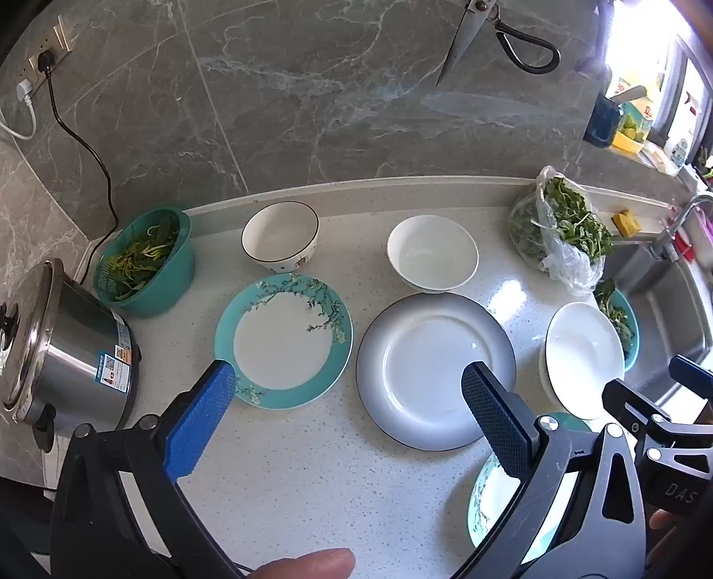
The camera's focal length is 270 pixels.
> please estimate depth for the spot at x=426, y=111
Close to 0.342 metres.
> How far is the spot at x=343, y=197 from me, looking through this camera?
Close to 0.478 metres.
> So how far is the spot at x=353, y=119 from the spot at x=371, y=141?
0.052 metres
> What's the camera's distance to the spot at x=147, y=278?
The spot at x=147, y=278 sits about 0.414 metres away.
